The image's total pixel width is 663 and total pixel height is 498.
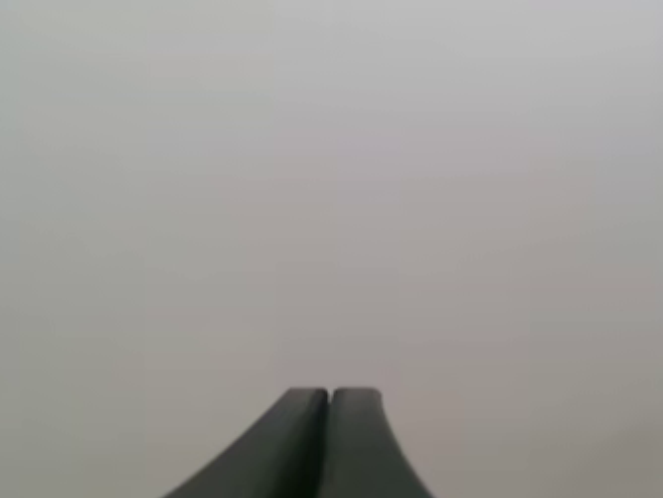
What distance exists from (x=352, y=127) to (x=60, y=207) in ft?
0.67

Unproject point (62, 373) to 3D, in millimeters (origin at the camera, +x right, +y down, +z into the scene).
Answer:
(-179, 84, 542)

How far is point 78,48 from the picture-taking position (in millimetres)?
538

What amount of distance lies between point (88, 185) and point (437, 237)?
0.790ft

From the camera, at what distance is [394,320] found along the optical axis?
542 millimetres

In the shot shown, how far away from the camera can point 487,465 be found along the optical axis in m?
0.55

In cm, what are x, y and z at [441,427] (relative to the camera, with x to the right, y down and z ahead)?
(7.9, 12.7, 54.7)

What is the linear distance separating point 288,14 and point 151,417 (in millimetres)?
292

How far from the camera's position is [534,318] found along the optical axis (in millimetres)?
544

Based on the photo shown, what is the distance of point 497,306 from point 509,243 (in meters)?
0.05

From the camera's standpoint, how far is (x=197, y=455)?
1.785ft

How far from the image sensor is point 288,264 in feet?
1.77

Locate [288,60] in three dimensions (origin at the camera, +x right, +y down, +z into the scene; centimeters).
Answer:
(-2.9, -13.1, 53.6)

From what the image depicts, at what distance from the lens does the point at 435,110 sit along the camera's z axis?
0.54m

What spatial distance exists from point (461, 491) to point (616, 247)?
208 millimetres

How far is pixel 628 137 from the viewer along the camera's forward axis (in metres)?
0.54

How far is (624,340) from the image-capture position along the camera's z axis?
545mm

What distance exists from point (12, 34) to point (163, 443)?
295 millimetres
